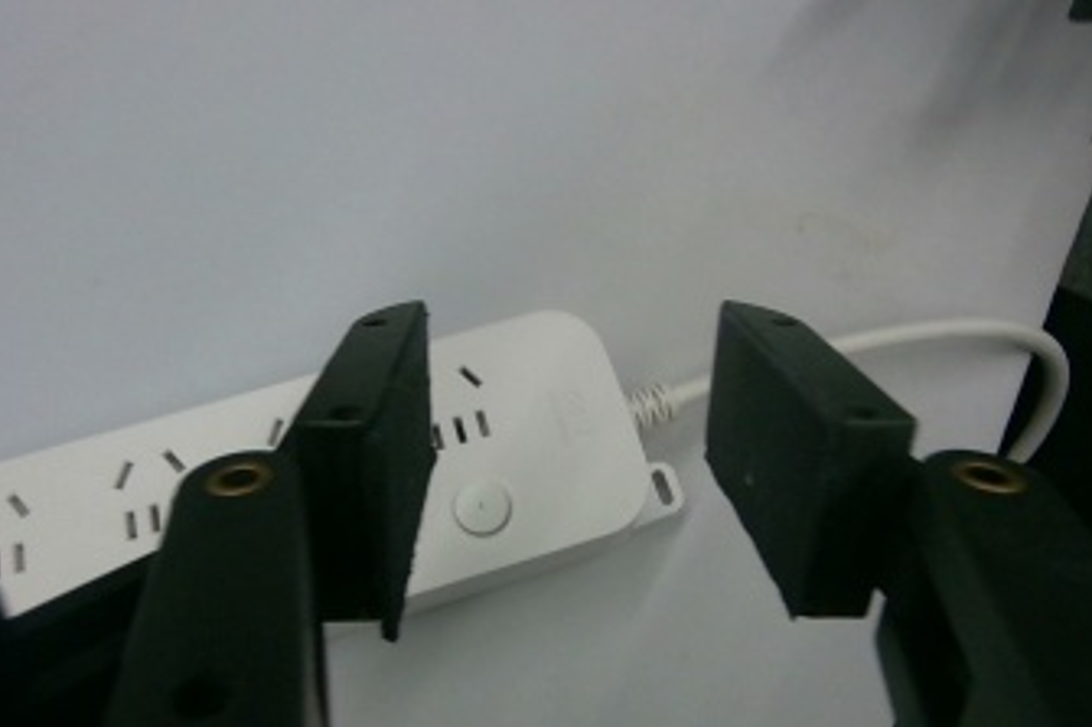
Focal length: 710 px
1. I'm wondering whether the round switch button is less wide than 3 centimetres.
Yes.
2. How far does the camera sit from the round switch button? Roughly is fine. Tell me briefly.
It's 19 centimetres away.
